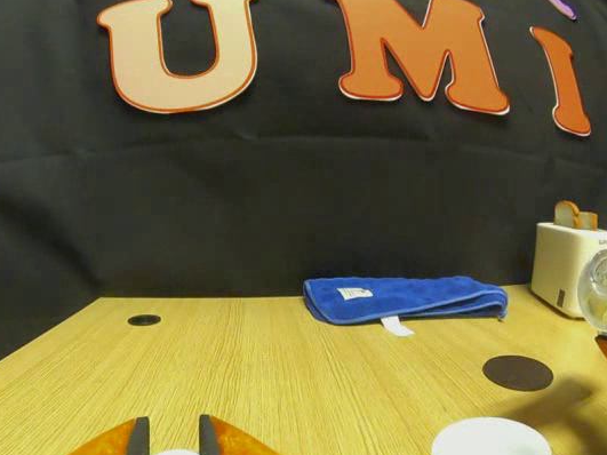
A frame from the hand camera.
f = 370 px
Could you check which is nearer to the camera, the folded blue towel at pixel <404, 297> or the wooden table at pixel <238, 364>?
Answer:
The wooden table.
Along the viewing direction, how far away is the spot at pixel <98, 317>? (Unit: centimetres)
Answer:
51.7 centimetres.
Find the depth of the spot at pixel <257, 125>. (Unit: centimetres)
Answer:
61.1 centimetres.
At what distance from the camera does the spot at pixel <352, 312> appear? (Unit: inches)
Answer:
22.1 inches.
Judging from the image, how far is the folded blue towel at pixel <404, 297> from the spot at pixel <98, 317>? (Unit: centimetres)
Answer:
51.5 centimetres.
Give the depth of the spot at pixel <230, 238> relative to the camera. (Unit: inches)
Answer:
25.0 inches.
